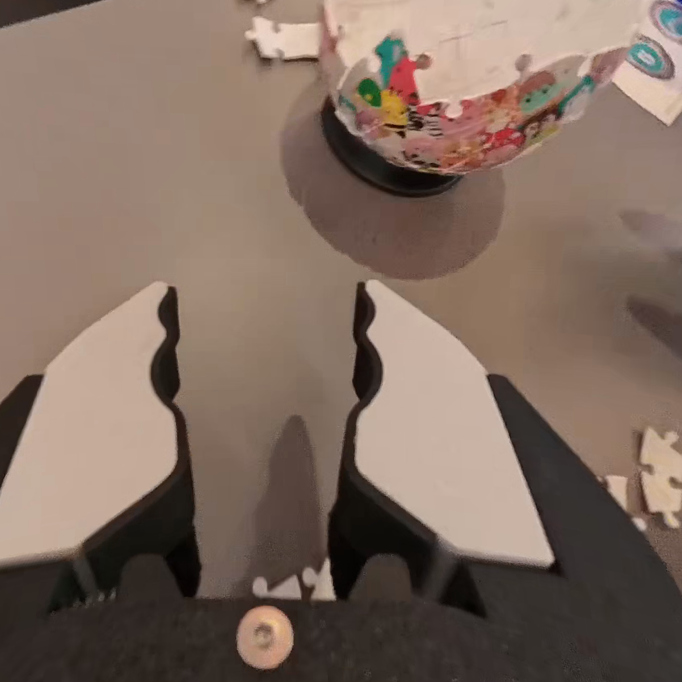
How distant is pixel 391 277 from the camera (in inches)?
9.49

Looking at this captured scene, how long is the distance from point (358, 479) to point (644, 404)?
24.6 centimetres

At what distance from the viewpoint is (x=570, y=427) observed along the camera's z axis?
249 mm

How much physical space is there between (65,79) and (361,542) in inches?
10.25

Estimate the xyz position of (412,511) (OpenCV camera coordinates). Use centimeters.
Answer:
(0.9, 2.4, 7.0)

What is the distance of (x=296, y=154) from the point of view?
0.24 metres

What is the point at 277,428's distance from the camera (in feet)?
0.66

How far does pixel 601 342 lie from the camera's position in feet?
0.89

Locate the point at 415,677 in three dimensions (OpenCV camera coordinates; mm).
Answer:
(7, 34, 49)

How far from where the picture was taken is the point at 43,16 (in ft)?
0.71

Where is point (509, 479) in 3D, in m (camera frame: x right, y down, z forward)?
(0.025, 0.021, 0.076)

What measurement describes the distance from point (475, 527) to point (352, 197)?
207mm

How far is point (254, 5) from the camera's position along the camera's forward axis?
263 mm

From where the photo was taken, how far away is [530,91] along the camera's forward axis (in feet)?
0.56

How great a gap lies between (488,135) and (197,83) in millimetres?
157

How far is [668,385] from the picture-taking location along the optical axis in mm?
276
